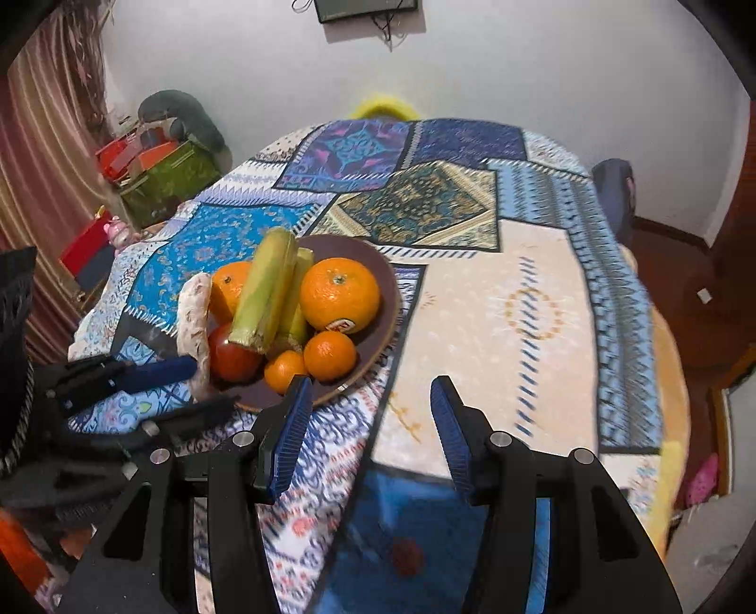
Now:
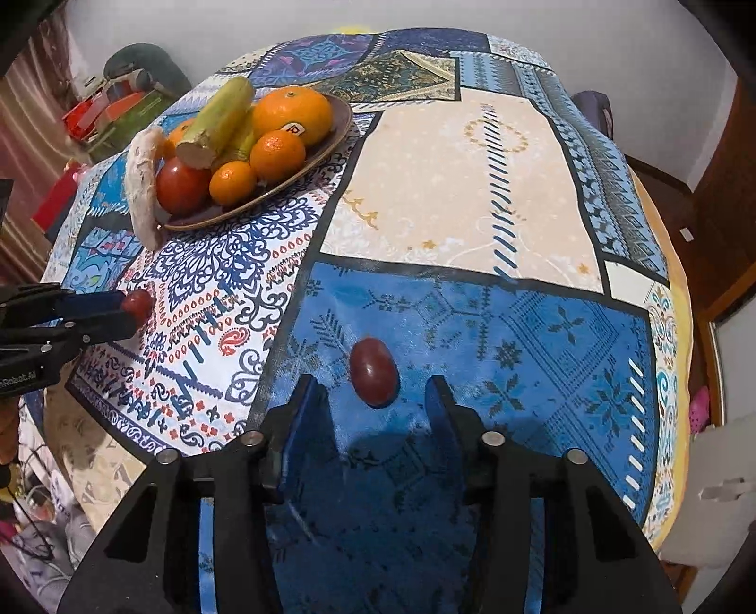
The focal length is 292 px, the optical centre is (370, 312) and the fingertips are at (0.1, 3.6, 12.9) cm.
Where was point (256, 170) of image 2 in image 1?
[309, 369]
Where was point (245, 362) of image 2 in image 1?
[314, 541]
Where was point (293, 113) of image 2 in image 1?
[342, 305]
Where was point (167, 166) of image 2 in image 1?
[219, 332]
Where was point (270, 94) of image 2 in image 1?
[317, 268]
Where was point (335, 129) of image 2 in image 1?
[382, 306]
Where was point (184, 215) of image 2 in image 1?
[238, 383]
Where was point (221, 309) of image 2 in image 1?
[290, 498]
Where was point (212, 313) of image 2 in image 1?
[283, 501]
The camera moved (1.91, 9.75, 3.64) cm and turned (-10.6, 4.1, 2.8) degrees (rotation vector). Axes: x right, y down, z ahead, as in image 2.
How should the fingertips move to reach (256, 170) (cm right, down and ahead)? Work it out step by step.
Match in image 1: (309, 369)
Lens distortion: too large to triangulate
Estimated depth ≈ 16.1 cm
Right of the camera ≈ -7.3 cm
Down from the camera ≈ -9.1 cm
From the fingertips = (right, down, depth) − fingertips = (-7.3, -9.1, 16.1) − (0.1, 3.6, 12.9) = (-7.4, -12.7, 3.2) cm
Would the fingertips close on that exact spot? no
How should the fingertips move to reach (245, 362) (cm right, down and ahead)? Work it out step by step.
Match in image 1: (314, 541)
Lens distortion: too large to triangulate
Estimated depth ≈ 12.9 cm
Right of the camera ≈ -5.9 cm
Down from the camera ≈ 2.3 cm
From the fingertips = (right, down, depth) − fingertips = (-5.9, 2.3, 12.9) − (0.1, 3.6, 12.9) = (-6.0, -1.3, 0.0) cm
Would the fingertips close on that exact spot? no
